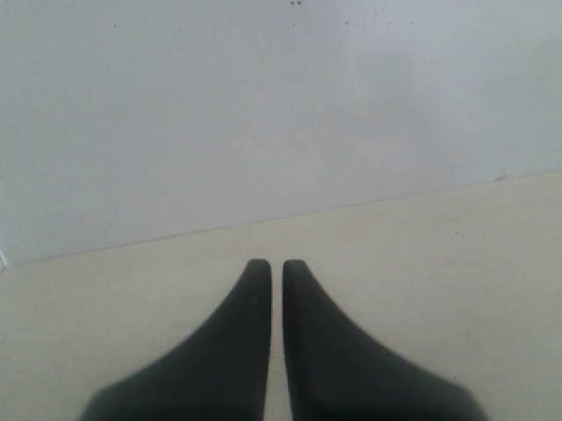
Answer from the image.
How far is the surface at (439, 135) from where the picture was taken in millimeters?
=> 636 millimetres.
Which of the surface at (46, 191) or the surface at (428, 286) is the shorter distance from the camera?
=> The surface at (428, 286).
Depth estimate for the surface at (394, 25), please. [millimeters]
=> 565 millimetres.
